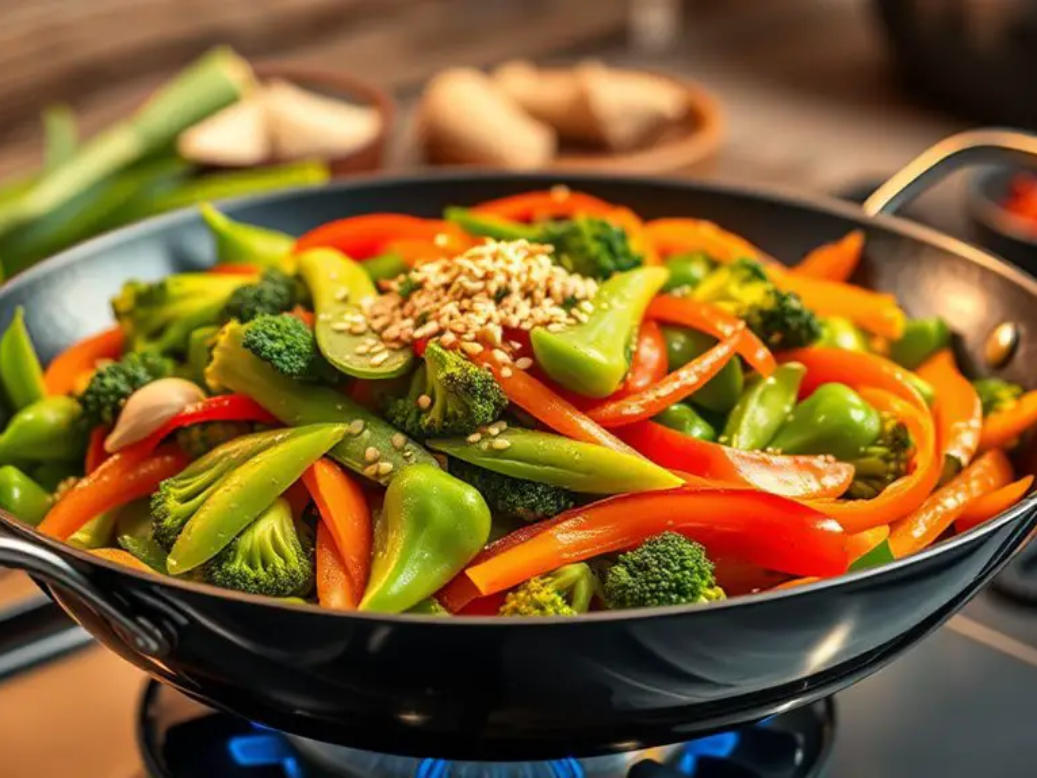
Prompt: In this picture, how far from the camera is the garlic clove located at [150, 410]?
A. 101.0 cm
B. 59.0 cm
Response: B

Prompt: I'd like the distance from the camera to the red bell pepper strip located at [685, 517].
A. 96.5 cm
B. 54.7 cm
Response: B

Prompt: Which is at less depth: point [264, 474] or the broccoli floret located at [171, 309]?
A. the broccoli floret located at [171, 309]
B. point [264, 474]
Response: B

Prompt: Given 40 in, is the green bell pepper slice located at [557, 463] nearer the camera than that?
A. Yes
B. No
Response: A

